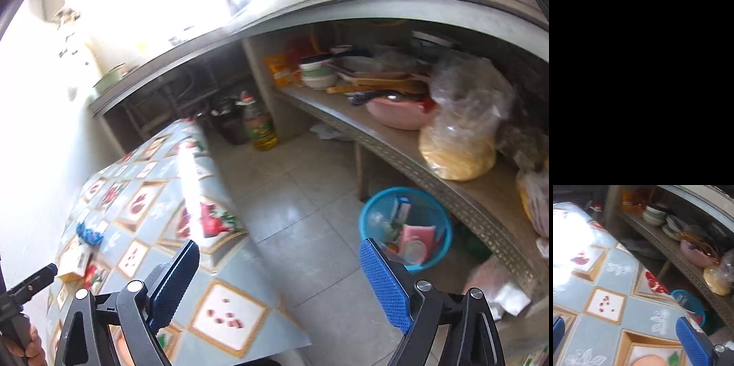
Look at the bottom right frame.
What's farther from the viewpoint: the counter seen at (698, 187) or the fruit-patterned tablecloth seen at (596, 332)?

The counter is the more distant one.

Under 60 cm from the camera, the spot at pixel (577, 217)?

Yes.

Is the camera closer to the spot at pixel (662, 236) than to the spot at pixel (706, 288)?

No.

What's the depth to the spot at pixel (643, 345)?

Estimated at 21.5 cm.

